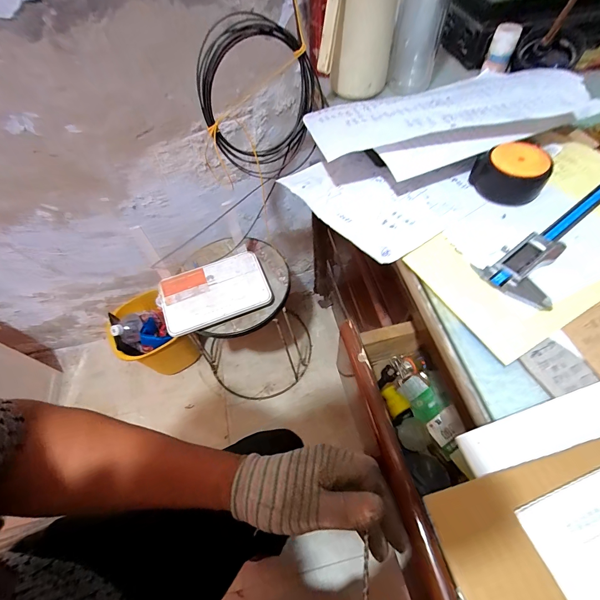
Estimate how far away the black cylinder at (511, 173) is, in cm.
34.4
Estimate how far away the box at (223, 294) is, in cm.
72.0
